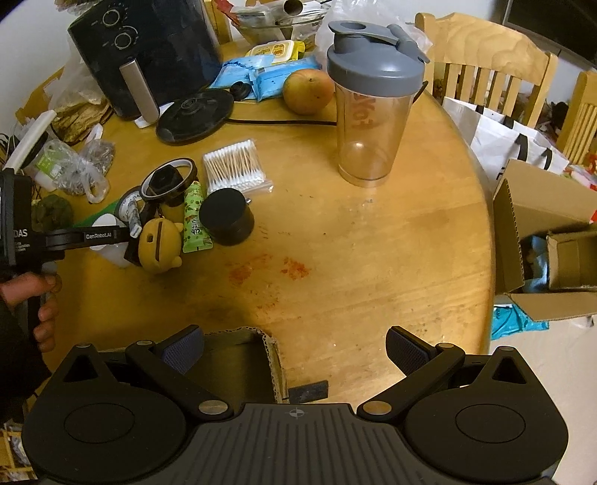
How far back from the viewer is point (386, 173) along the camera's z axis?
1.068 feet

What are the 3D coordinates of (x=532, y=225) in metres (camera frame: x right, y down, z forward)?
(0.526, -0.082, 0.459)

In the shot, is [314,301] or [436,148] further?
[436,148]

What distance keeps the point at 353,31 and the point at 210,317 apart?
314 millimetres

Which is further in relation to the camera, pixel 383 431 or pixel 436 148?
pixel 436 148

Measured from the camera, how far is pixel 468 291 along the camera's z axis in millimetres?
281

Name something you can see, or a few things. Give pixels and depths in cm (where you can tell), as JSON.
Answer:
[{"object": "big black fryer", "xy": [149, 49], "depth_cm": 32.6}, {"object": "open cardboard box", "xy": [272, 347]}]

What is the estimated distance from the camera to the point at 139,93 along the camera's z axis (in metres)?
0.356

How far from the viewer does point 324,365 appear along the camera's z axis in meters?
0.270

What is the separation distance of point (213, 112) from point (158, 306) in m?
0.322

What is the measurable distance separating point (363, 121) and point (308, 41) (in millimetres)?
368

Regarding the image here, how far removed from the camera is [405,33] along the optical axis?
0.557 ft

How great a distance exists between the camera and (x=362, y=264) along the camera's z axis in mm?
305

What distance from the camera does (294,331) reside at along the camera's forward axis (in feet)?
0.937

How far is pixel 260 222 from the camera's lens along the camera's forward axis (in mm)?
337

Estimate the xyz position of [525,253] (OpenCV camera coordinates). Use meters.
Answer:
(0.560, -0.022, 0.520)

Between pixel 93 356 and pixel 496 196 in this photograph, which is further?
pixel 496 196

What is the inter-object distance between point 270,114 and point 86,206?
0.363 m
